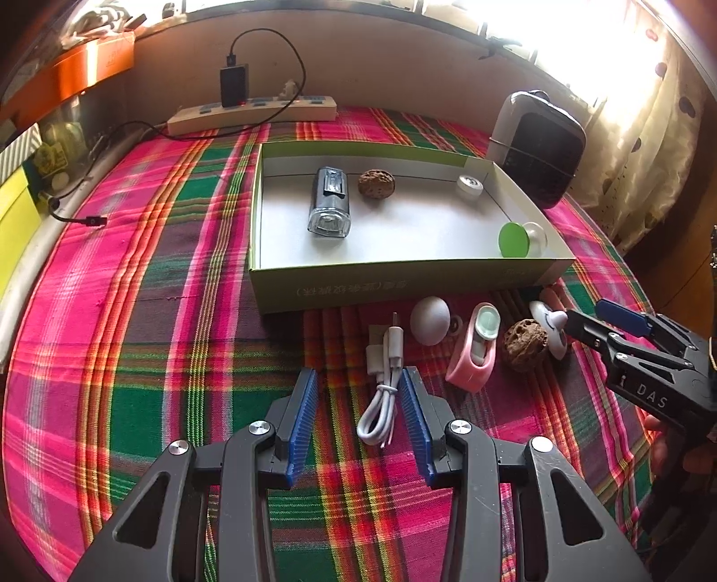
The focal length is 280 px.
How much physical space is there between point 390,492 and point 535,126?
34.0cm

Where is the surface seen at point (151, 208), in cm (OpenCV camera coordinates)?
(-18.1, -8.3, 18.0)

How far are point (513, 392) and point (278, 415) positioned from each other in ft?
0.432

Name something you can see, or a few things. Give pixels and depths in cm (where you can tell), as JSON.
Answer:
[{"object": "green-and-white box", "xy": [403, 286], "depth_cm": 15.0}, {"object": "coiled white USB cable", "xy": [381, 403]}, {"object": "white ball", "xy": [429, 320], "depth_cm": 13.3}, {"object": "flashlight", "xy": [330, 206], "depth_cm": 17.0}, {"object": "white cap", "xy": [469, 186], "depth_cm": 23.1}, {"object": "green spool", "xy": [516, 239], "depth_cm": 19.1}]

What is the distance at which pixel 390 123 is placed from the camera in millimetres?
373

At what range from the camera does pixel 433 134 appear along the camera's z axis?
1.242ft

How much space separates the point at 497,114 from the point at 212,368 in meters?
0.667

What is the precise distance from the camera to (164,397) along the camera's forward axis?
0.354 feet

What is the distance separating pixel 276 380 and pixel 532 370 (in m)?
0.154

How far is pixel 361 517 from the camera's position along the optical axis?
0.309 ft

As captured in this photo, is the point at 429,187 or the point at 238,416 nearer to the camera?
the point at 238,416

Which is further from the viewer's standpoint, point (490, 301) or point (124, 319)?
point (490, 301)

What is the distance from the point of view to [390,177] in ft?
0.668

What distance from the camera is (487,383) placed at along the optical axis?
0.141 m

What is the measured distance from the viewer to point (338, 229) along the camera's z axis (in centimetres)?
17.9

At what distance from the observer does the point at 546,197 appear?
0.856ft

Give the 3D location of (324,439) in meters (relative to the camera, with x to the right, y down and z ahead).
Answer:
(-0.016, 0.061, 0.113)

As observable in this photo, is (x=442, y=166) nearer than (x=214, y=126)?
Yes
